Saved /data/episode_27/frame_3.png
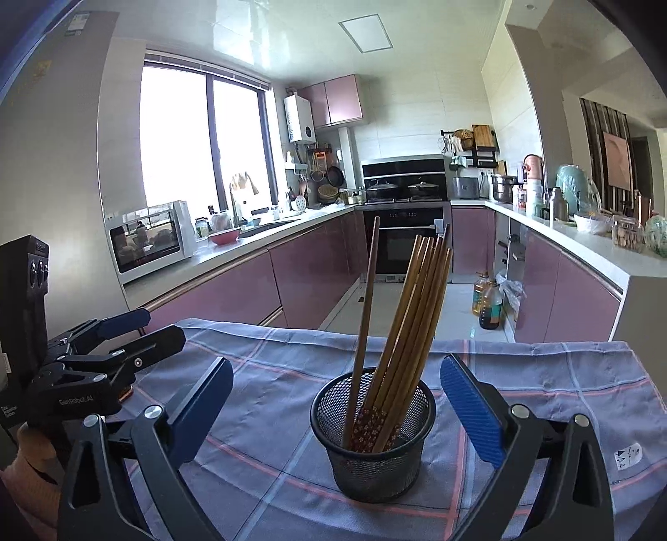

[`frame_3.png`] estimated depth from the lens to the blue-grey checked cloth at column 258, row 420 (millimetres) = 281
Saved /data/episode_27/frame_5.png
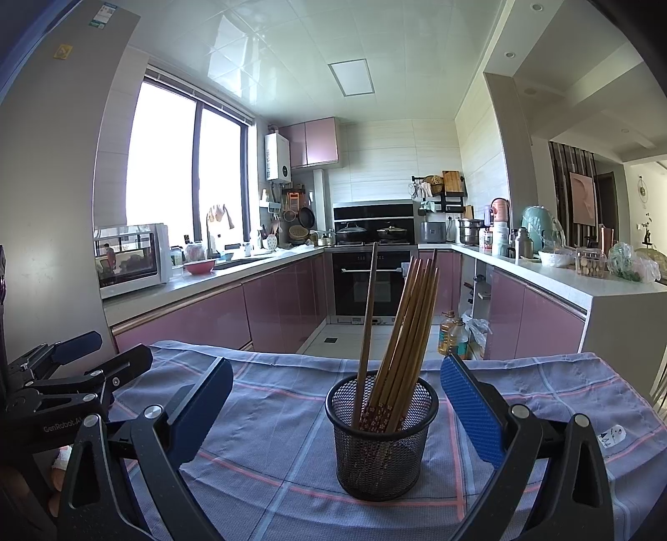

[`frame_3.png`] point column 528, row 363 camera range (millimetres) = 270
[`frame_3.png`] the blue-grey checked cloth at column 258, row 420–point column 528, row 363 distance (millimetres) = 372
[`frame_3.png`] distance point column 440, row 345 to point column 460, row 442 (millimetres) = 166
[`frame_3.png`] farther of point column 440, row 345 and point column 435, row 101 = point column 435, row 101
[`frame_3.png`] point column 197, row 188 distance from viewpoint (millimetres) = 1503
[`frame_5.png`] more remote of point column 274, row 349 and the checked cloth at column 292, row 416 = point column 274, row 349
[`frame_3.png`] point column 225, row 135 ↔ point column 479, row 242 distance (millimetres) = 2398
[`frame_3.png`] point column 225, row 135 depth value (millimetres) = 1702
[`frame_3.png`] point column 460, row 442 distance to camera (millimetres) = 205
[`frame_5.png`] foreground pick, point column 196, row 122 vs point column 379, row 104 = point column 196, row 122
